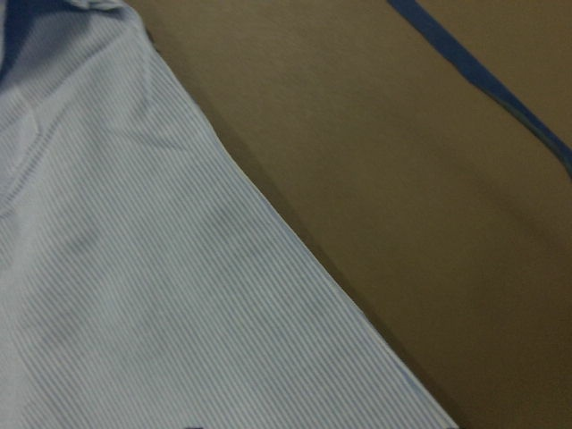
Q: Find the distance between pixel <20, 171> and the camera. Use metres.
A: 0.241
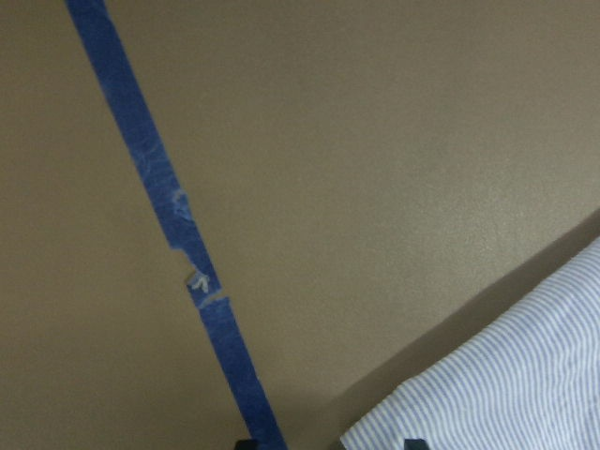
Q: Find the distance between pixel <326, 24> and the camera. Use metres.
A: 0.145
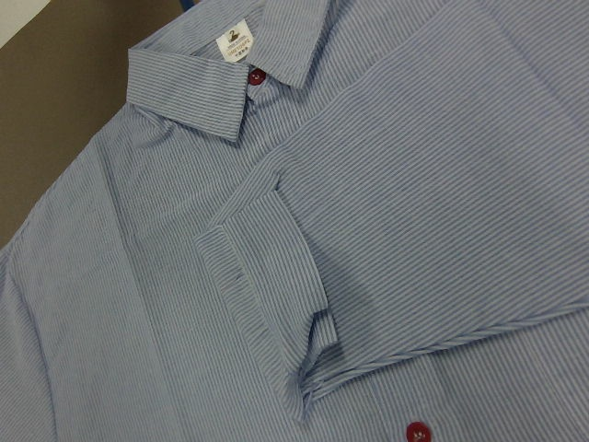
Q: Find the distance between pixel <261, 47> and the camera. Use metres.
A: 0.286
